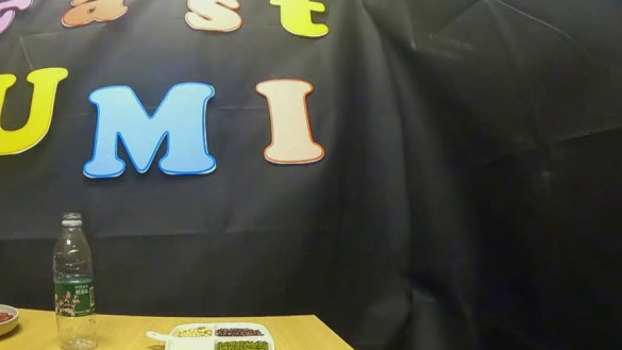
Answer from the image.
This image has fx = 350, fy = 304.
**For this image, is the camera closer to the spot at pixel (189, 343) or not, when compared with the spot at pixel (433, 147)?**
yes

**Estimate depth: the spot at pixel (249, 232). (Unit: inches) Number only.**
33.1

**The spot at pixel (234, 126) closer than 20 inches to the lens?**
no

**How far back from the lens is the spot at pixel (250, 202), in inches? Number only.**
33.9

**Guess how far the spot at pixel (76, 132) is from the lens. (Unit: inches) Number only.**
31.2

